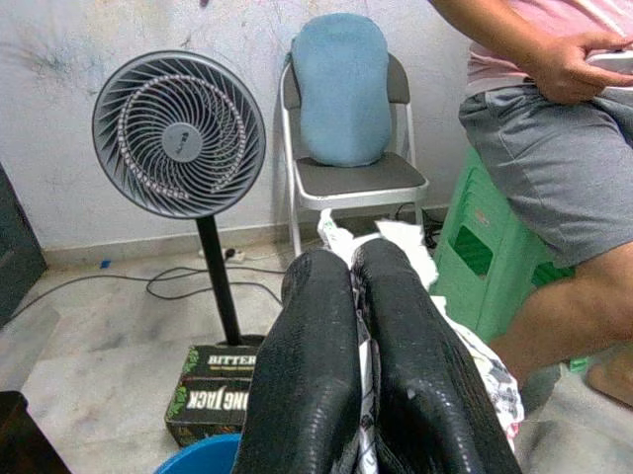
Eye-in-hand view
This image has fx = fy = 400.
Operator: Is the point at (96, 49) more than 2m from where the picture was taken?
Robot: nope
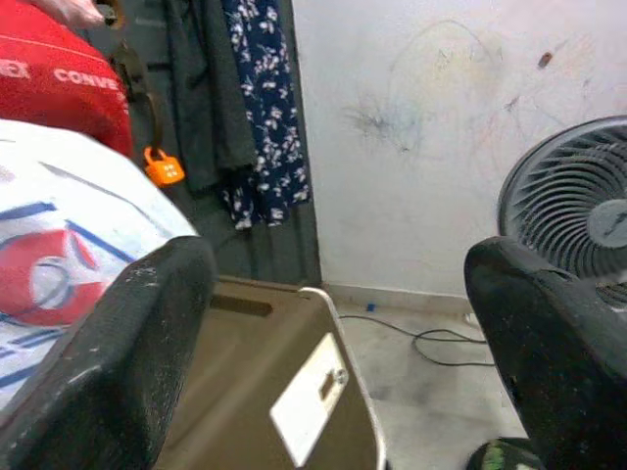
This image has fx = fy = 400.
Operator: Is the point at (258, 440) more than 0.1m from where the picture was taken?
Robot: yep
